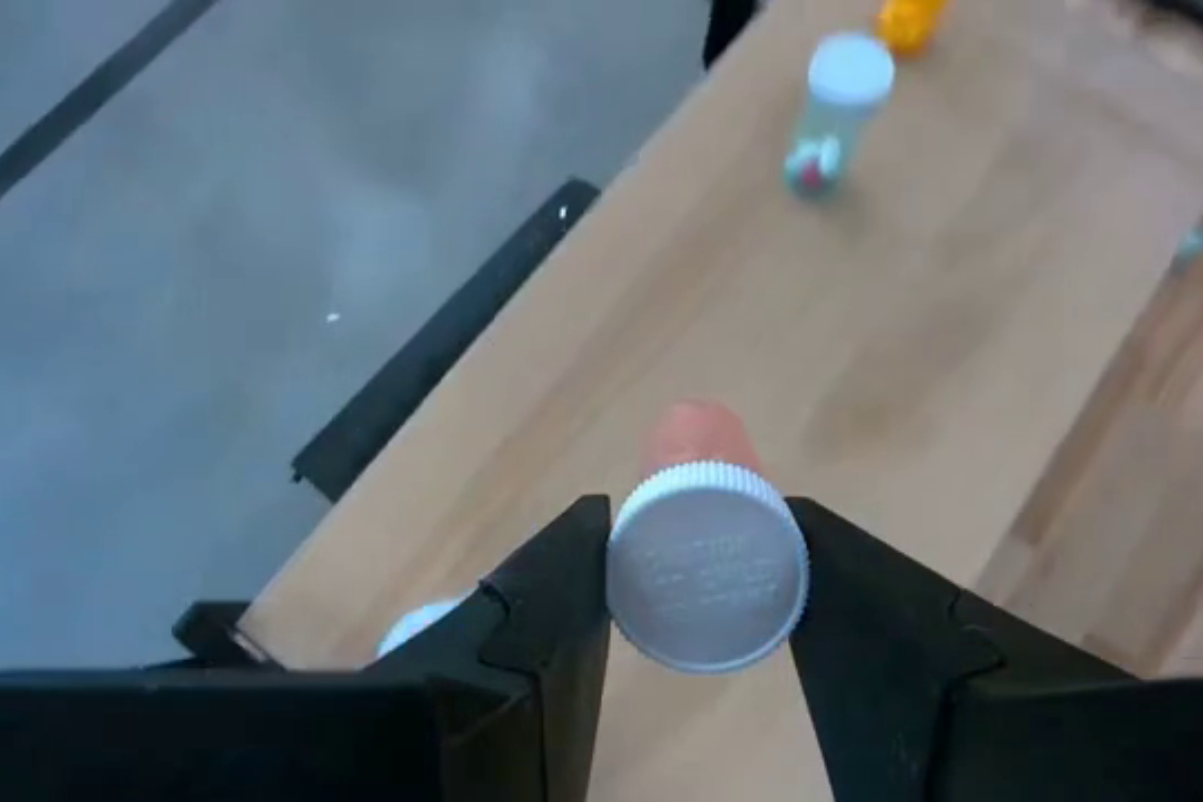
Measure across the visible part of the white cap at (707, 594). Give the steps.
True size ≈ 2.6 cm
Edges: (707, 462), (707, 671)
Apparent size = 671 − 462 = 209 px
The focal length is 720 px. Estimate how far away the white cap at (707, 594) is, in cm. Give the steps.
Depth = focal length × true size ÷ apparent size = 720 × 2.6 ÷ 209 = 9.0 cm
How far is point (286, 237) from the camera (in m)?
1.329
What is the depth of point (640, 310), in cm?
27.2
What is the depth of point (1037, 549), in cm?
39.8
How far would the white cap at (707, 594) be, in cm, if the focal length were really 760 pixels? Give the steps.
Depth = focal length × true size ÷ apparent size = 760 × 2.6 ÷ 209 = 9.5 cm
